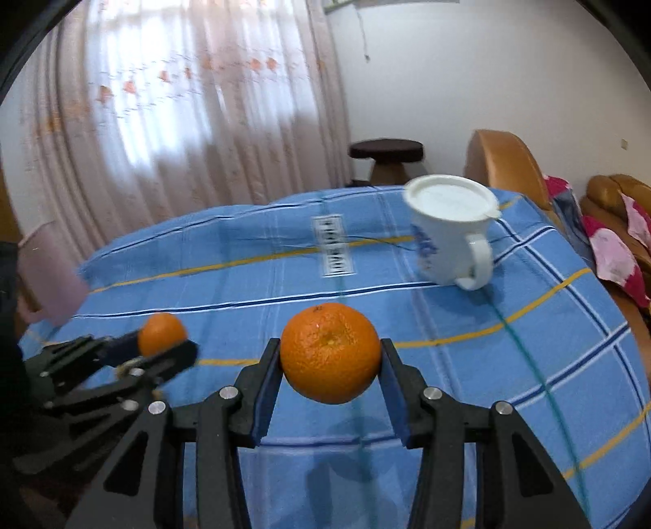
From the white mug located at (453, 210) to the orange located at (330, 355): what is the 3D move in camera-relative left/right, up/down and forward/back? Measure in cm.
left by 12 centimetres, down by 10 centimetres, back by 12 centimetres
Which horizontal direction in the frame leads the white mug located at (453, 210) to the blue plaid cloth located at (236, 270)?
left
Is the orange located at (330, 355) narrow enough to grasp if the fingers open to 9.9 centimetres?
yep
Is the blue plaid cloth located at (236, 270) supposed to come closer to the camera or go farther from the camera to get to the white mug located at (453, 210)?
closer
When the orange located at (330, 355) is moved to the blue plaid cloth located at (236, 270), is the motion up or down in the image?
up
